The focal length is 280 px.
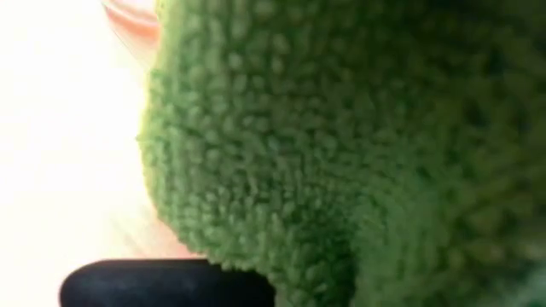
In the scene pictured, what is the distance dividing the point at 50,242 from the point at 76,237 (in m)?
0.019

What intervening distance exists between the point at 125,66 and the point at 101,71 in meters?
0.021

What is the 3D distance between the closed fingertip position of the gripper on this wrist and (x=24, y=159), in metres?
0.257

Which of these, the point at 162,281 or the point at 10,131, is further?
the point at 10,131

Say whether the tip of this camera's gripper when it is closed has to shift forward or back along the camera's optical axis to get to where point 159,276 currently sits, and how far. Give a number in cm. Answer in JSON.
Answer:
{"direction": "back", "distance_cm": 7.5}

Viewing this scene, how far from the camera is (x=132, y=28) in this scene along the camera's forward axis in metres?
0.254

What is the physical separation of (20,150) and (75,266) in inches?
4.33

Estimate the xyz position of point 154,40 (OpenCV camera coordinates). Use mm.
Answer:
(-117, -112, 269)

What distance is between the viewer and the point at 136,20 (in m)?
0.237

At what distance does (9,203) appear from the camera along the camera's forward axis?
228 mm

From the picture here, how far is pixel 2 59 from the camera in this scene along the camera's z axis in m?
0.234

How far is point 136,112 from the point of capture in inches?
10.38

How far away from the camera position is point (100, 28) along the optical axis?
25.9 cm

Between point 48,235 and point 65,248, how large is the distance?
1.7cm

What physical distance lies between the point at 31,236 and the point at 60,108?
0.112m

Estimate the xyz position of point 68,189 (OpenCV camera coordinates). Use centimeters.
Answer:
(-18.2, 3.1, 24.2)

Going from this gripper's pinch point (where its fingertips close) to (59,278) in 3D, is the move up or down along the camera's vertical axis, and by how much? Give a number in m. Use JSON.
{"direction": "down", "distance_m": 0.088}

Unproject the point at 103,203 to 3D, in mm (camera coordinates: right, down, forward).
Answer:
(-156, 44, 250)

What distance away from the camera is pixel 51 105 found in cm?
24.2

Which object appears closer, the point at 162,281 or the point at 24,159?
the point at 162,281

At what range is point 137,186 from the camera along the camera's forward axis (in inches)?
10.22

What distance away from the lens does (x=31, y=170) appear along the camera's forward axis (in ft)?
0.770

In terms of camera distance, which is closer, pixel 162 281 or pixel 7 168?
pixel 162 281

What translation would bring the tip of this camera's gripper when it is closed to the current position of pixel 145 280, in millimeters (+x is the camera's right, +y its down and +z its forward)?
(-27, -2, -74)

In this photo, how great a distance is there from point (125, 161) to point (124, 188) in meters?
0.025
